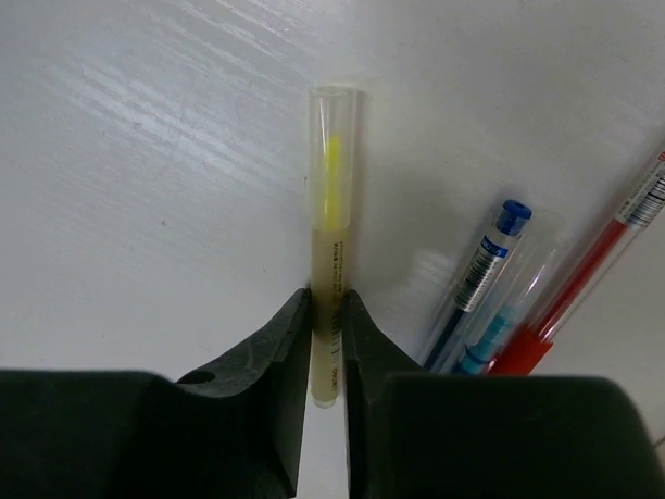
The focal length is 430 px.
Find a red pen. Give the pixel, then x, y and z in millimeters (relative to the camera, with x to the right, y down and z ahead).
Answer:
[605, 263], at (83, 4, 126)

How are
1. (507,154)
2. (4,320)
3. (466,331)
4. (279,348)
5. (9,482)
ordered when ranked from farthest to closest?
(4,320) → (466,331) → (507,154) → (279,348) → (9,482)

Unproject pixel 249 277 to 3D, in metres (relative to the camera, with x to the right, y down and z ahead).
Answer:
(-0.029, 0.010, 0.149)

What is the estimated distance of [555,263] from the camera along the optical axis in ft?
0.43

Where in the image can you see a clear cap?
(330, 206)

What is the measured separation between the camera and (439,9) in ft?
0.33

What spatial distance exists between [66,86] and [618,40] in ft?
0.48

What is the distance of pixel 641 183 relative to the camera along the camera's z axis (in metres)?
0.11

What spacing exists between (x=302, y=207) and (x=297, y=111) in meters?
0.03

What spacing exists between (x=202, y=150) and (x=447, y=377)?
11.1cm

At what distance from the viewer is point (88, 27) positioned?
0.11 metres

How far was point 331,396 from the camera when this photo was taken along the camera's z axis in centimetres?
16.8

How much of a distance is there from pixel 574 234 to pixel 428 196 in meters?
0.04

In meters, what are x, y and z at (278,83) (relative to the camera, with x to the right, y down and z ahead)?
(-0.014, -0.045, 0.114)

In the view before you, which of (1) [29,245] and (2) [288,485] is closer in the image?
(2) [288,485]

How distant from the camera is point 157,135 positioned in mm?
126

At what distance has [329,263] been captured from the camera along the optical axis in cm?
13.5

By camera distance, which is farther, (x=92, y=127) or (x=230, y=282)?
(x=230, y=282)

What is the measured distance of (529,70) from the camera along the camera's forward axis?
0.10 meters
